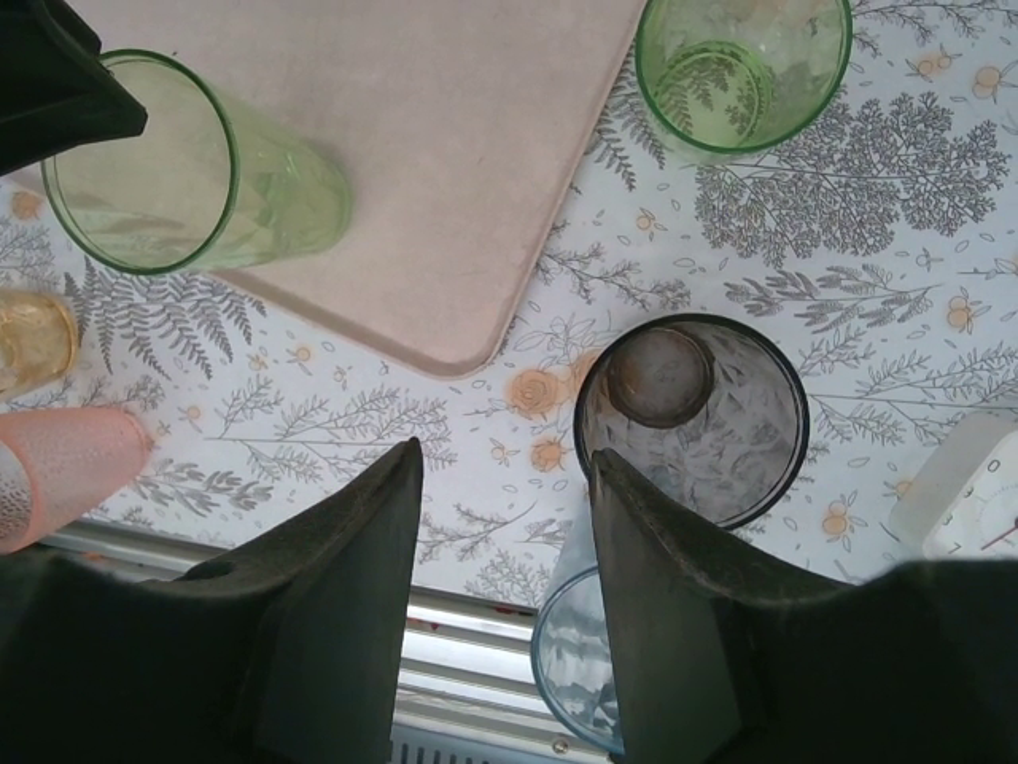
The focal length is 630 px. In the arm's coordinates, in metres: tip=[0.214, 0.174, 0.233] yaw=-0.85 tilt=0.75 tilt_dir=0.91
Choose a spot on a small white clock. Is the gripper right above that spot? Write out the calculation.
Small white clock: pixel (956, 510)
Where the gripper would land: (576, 362)
Gap right in the image ~ 0.200 m
Gap up in the image ~ -0.071 m
Image right, in the arm's axes = (cos(yaw), sin(yaw)) = (cos(-0.85), sin(-0.85)) = (0.660, -0.751)
Image up, in the arm's axes = (-sin(yaw), cos(yaw)) = (0.751, 0.660)
Move = gap right * image right + gap up * image up = 0.200 * (0.660, -0.751) + (-0.071) * (0.751, 0.660) = (0.079, -0.197) m
New position = tip + move = (0.214, 0.174) + (0.079, -0.197) = (0.293, -0.023) m
Length of the move = sqrt(0.079**2 + (-0.197)**2) = 0.212 m
Lined up (within 0.02 m)? 0.212 >= 0.02, so no
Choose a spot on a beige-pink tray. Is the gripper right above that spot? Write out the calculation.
Beige-pink tray: pixel (454, 110)
Where the gripper would land: (576, 362)
Gap right in the image ~ -0.071 m
Gap up in the image ~ 0.142 m
Image right, in the arm's axes = (cos(yaw), sin(yaw)) = (cos(-0.85), sin(-0.85)) = (0.660, -0.751)
Image up, in the arm's axes = (-sin(yaw), cos(yaw)) = (0.751, 0.660)
Move = gap right * image right + gap up * image up = -0.071 * (0.660, -0.751) + 0.142 * (0.751, 0.660) = (0.060, 0.147) m
New position = tip + move = (0.214, 0.174) + (0.060, 0.147) = (0.274, 0.321) m
Length of the move = sqrt(0.060**2 + 0.147**2) = 0.159 m
Lined up (within 0.02 m)? 0.159 >= 0.02, so no
